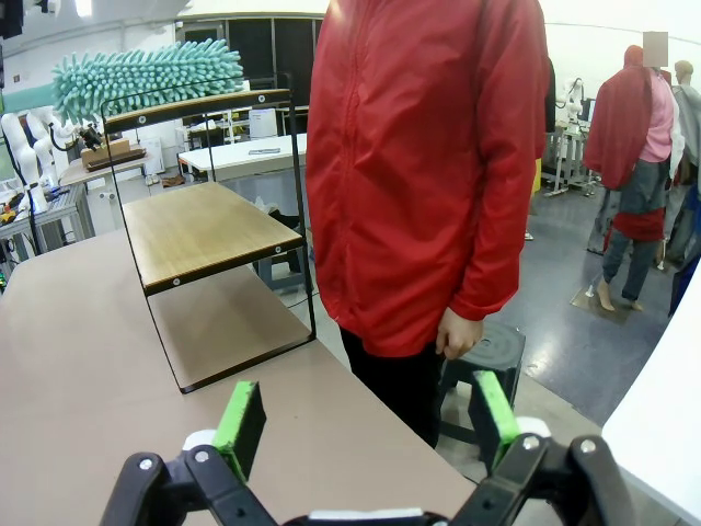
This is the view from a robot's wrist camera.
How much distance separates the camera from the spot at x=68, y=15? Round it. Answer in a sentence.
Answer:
From the viewpoint of this photo, the spot at x=68, y=15 is 3.47 metres away.
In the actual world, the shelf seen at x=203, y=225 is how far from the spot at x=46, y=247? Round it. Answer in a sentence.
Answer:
The straight-line distance between the shelf seen at x=203, y=225 and the spot at x=46, y=247 is 2.27 metres.
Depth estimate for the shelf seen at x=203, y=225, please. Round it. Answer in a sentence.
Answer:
The shelf seen at x=203, y=225 lies at roughly 0.55 metres from the camera.
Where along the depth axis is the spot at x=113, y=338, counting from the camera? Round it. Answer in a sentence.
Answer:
Seen from the camera, the spot at x=113, y=338 lies at a depth of 0.57 metres.
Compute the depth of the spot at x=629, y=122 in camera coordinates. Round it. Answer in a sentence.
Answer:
The camera is separated from the spot at x=629, y=122 by 1.55 metres.
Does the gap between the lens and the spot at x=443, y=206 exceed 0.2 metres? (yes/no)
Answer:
yes
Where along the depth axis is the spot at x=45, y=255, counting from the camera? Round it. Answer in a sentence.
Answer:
From where the picture was taken, the spot at x=45, y=255 is about 0.90 metres away.
